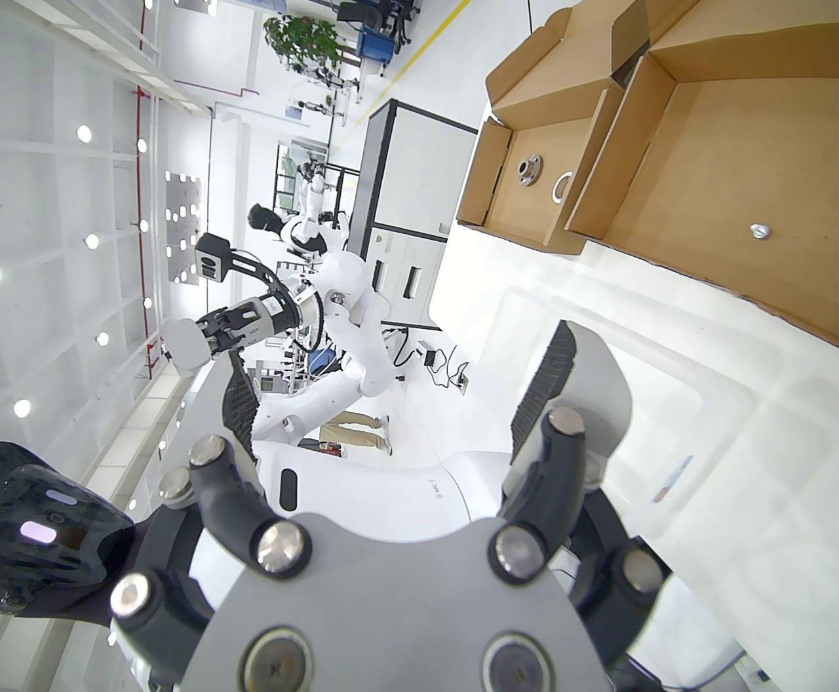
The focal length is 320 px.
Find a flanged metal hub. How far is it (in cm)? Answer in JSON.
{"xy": [529, 169], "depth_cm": 57.7}
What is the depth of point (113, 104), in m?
3.81
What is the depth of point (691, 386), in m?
0.31
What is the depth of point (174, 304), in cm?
551.4
